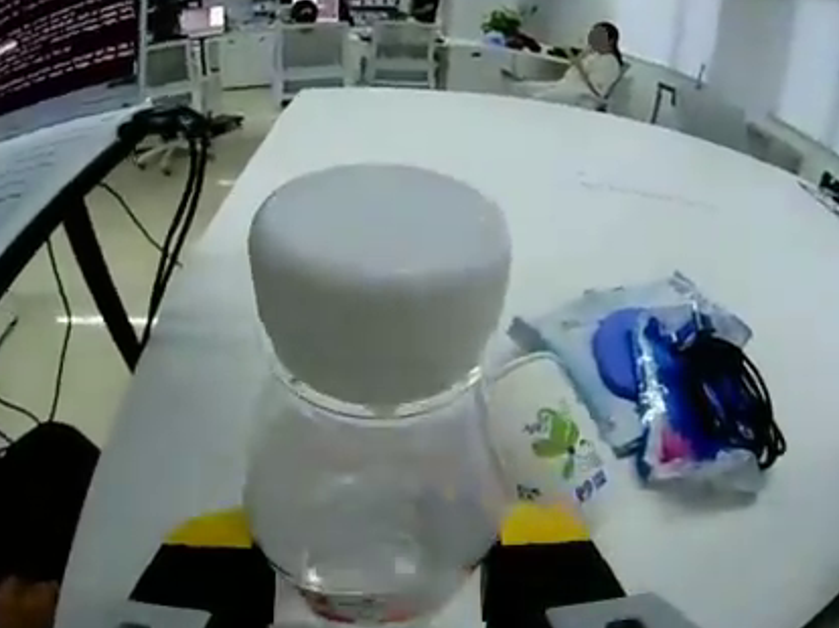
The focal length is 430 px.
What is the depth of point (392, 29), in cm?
257.3
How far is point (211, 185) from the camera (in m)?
2.398
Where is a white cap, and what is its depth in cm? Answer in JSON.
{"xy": [377, 262], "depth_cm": 4.7}
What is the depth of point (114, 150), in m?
0.212
